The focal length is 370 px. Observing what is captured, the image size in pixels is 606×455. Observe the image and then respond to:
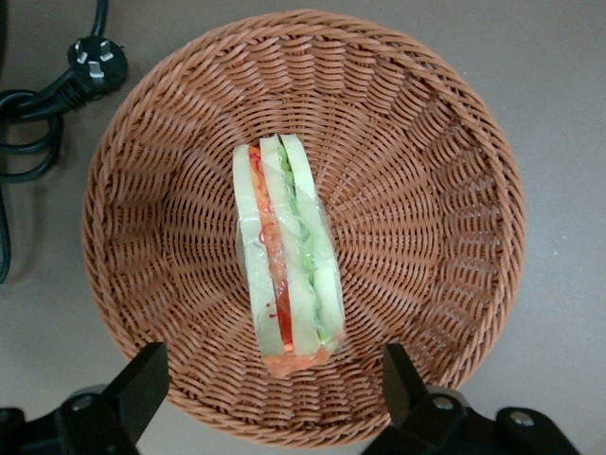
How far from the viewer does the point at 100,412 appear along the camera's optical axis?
100mm

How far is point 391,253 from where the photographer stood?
0.277 metres

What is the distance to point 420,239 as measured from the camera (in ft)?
0.908

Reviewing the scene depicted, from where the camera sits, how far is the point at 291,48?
0.756ft

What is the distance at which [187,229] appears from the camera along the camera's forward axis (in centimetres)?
28.4

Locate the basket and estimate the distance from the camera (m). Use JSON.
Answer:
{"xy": [427, 189], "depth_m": 0.272}

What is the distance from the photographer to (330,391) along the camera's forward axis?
0.287m

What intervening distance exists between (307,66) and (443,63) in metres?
0.086

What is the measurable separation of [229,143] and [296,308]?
14.6 cm

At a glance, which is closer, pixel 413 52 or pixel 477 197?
pixel 413 52

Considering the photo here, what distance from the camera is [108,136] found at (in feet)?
0.766

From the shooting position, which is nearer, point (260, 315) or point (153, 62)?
point (260, 315)

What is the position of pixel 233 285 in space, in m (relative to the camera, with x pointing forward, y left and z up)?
(0.290, 0.057, -0.042)

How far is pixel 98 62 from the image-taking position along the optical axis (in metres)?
0.255

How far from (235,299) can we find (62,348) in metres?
0.165

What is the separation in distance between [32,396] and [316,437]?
0.851 ft

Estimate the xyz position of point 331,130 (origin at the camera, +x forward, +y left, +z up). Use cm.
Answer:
(26.6, -1.9, 7.4)

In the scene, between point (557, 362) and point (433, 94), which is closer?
point (433, 94)
